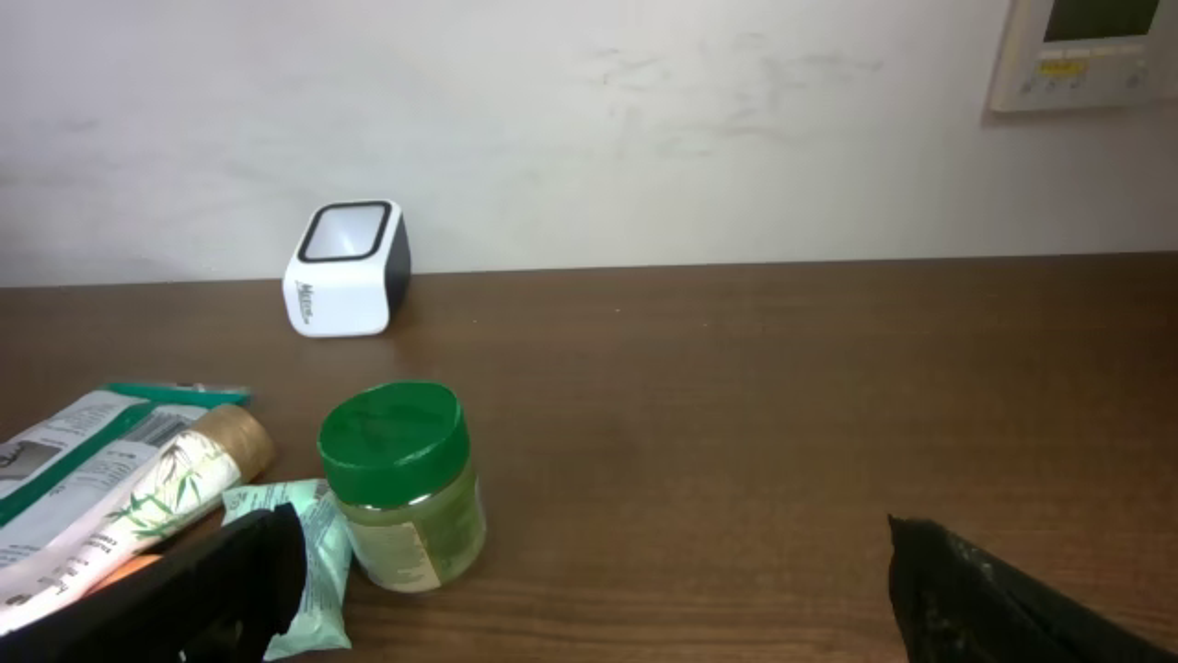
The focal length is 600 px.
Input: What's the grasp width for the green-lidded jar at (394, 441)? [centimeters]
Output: 5.9 cm.
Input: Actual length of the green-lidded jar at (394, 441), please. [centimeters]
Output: 10.0 cm.
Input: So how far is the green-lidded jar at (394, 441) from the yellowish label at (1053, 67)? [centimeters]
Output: 64.2 cm.
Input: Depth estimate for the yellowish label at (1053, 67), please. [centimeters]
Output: 53.4 cm.
